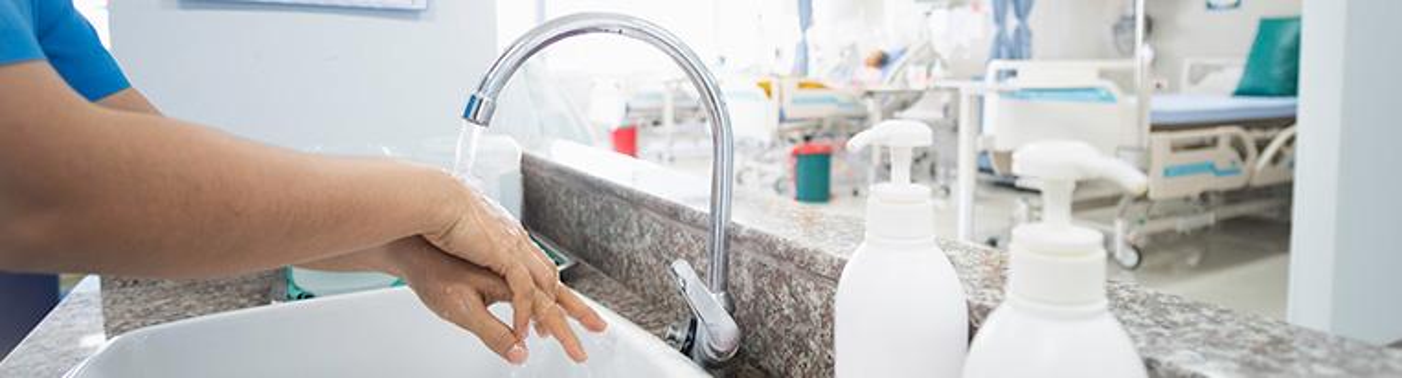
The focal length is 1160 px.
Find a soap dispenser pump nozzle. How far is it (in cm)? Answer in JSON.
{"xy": [897, 144], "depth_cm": 71.9}
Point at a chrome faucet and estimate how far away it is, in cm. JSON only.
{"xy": [699, 296], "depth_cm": 93.2}
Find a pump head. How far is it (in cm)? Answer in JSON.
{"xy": [1055, 237], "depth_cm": 55.5}
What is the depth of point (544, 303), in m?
0.838
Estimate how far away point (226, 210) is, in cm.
61.0
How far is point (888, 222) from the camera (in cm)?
68.6
